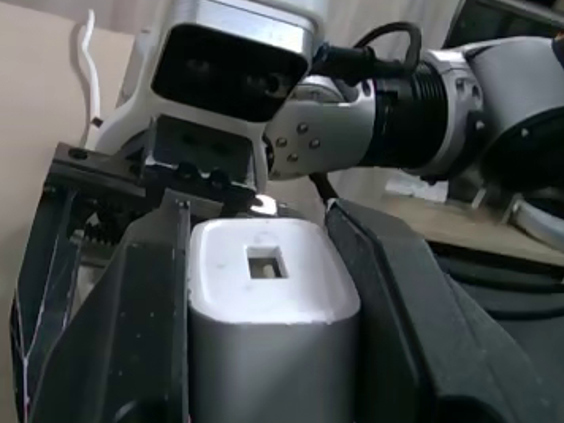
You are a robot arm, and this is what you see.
Operator: how far apart the surface at (179, 271) and the surface at (224, 411)
Tell me briefly.
Robot: The real-world distance between the surface at (179, 271) and the surface at (224, 411) is approximately 1.9cm.
Operator: What distance separates the surface at (316, 240) from the surface at (206, 260)? Tell me briefly.
Robot: The 3D distance between the surface at (316, 240) and the surface at (206, 260) comes to 1.8cm.
Operator: From the camera, how far is the surface at (316, 240)? Tell me briefly.
Robot: The surface at (316, 240) has a depth from the camera of 9.5cm.
